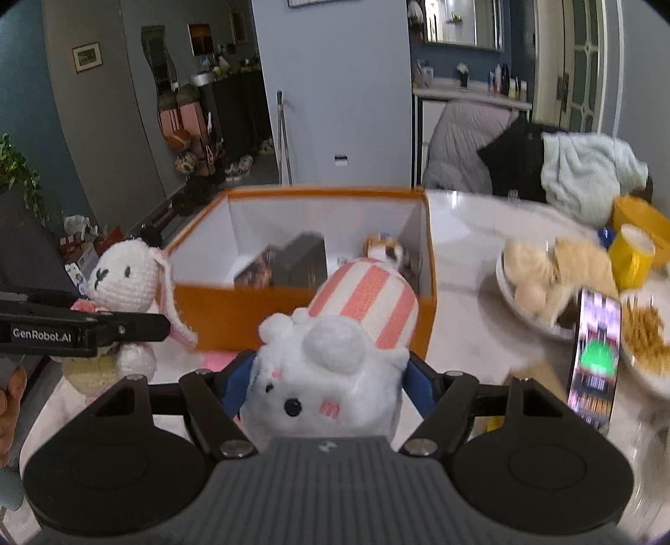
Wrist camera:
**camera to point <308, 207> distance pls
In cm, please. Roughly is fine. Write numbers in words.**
forty-four centimetres

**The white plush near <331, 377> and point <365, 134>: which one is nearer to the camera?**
the white plush near <331, 377>

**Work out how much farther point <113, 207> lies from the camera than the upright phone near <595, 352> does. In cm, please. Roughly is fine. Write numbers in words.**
one hundred sixty-seven centimetres

